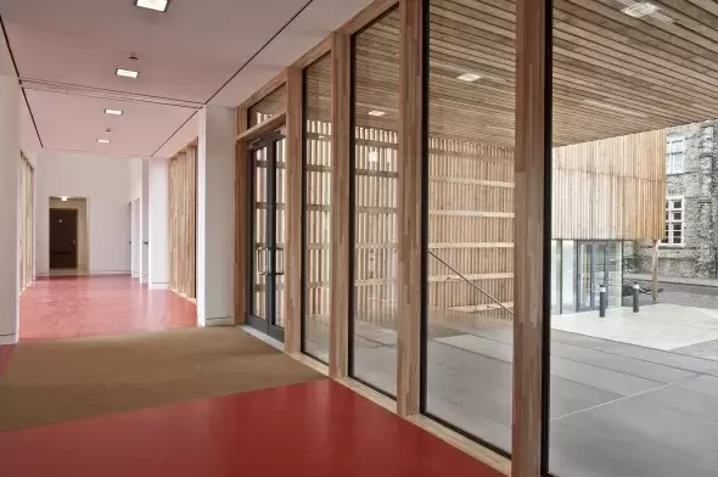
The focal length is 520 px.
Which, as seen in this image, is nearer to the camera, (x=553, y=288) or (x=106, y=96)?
(x=553, y=288)

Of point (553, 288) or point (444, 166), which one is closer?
point (553, 288)

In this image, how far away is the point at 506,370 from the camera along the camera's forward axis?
4847mm

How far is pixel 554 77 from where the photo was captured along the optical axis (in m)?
2.93

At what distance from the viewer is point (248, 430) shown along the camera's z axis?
352 centimetres

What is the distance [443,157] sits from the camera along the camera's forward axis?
14.2 ft

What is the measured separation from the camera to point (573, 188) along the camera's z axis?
3.48 meters

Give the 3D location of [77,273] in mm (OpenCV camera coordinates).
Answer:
(-9161, 1128, 16756)

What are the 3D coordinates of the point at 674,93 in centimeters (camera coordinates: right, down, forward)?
(196, -90, 323)

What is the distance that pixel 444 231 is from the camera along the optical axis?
458 cm

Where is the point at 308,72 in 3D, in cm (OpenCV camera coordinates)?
(-55, -180, 560)

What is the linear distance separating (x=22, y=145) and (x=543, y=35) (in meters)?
10.8

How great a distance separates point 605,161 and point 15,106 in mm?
6515

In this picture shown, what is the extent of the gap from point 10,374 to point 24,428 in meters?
1.61

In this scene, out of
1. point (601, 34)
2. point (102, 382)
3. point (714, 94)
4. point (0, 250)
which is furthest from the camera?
point (0, 250)

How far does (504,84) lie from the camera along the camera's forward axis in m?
3.69

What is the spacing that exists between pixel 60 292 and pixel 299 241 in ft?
27.5

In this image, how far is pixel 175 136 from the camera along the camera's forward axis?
32.0ft

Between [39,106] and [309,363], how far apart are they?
5.57 metres

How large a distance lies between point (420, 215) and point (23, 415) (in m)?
3.24

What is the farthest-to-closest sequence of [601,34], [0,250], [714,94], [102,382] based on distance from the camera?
1. [0,250]
2. [102,382]
3. [601,34]
4. [714,94]

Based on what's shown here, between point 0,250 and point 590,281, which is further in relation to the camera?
point 0,250

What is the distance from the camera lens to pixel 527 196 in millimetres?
2853
